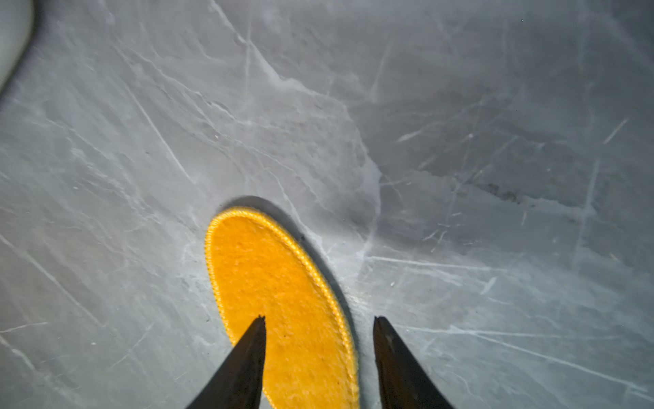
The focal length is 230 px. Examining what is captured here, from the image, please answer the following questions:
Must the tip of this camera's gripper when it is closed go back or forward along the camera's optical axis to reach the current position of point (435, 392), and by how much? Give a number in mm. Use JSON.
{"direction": "back", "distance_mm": 35}

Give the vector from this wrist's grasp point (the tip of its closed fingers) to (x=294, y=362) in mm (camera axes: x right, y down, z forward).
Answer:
(-17, 47, 53)

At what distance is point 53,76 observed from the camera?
0.478 ft

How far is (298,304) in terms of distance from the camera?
0.459 feet

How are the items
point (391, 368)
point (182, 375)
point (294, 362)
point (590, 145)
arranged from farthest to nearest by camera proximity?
point (182, 375)
point (294, 362)
point (590, 145)
point (391, 368)

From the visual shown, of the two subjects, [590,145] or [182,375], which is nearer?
[590,145]

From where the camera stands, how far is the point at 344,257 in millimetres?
137

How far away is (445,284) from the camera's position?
13.0cm

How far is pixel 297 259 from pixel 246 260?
32mm

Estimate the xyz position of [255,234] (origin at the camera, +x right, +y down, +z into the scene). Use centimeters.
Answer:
(-3.8, 1.9, 13.5)

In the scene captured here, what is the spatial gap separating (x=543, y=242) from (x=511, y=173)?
0.038 meters

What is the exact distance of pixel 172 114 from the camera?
0.451 ft

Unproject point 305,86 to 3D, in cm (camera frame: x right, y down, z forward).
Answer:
(-0.8, -5.6, 12.2)

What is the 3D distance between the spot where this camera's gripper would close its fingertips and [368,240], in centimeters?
5.4

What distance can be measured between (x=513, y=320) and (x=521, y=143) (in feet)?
0.296

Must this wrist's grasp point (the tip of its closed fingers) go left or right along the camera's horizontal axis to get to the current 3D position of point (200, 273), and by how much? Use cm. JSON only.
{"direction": "left", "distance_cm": 8.3}

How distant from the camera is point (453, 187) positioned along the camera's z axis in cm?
11.9

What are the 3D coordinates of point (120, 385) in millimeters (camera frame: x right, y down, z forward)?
(-169, 148, 194)

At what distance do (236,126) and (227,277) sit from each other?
0.087m

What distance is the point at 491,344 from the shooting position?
13.2cm

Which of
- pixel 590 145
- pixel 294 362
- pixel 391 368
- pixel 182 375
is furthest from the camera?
pixel 182 375

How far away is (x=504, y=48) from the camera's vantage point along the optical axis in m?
0.103

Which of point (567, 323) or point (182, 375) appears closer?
point (567, 323)

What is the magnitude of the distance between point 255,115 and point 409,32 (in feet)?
0.285

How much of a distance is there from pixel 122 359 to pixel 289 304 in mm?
162

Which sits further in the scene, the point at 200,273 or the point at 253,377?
the point at 200,273

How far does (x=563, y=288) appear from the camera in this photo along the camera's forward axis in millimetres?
120
